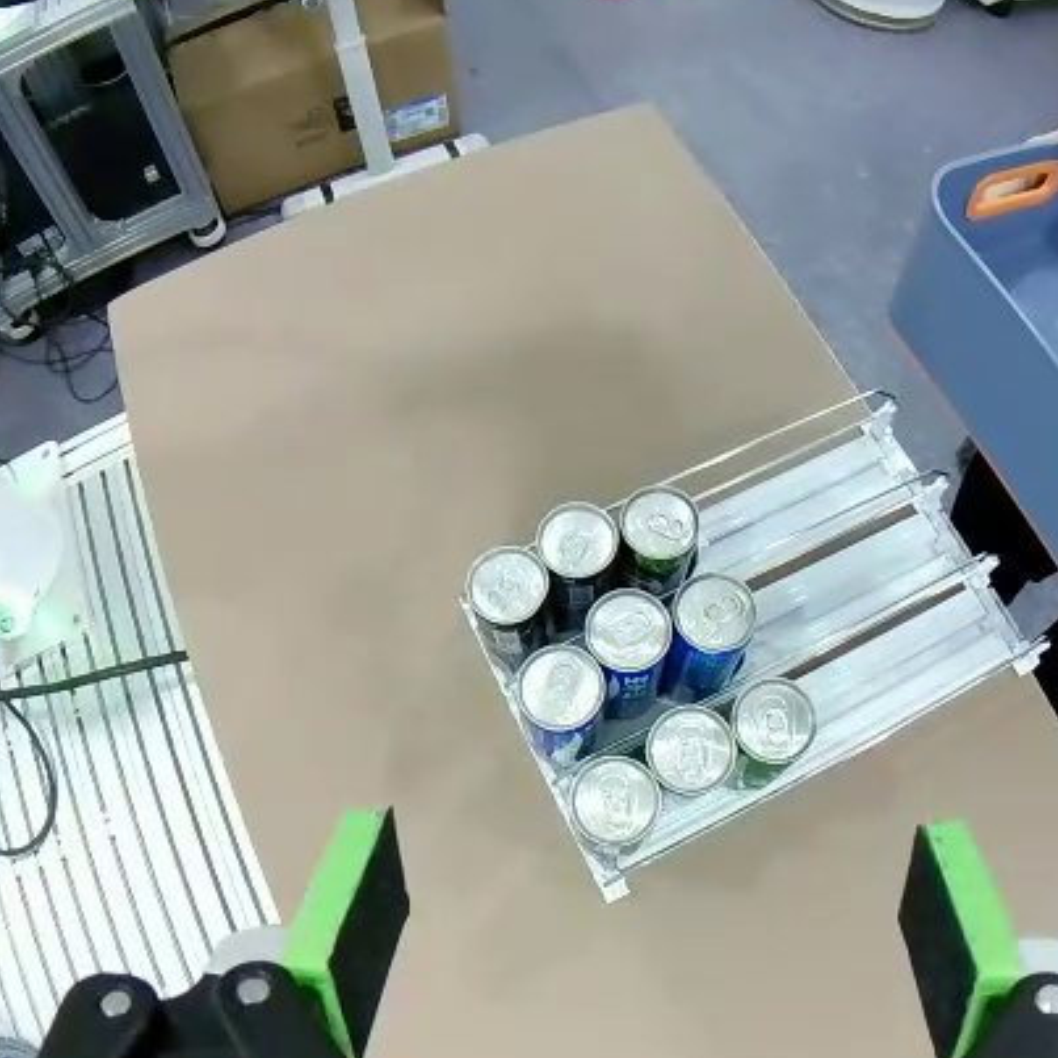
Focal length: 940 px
If you read the photo like a line of Hebrew text, does the green can at (773, 710) come after or before the middle? before
To centre the blue can at (712, 605) by trimming the frame, which side should I trim, right or left? left
Of left or right, which half of the picture lacks the blue can at (712, 605)? left
If this photo were flipped vertically, which side would the green can at (773, 710) be on, right or left? right
